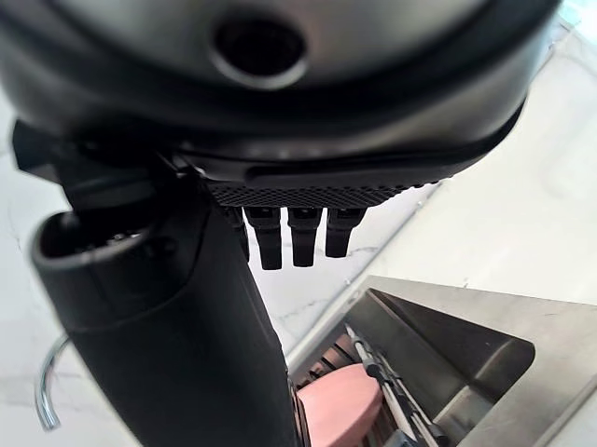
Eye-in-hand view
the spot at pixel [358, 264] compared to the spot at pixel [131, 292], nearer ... spot at pixel [131, 292]
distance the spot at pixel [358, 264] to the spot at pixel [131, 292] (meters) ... 0.539
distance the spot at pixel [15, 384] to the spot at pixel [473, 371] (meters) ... 0.665
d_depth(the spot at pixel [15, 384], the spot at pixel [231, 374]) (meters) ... 0.396
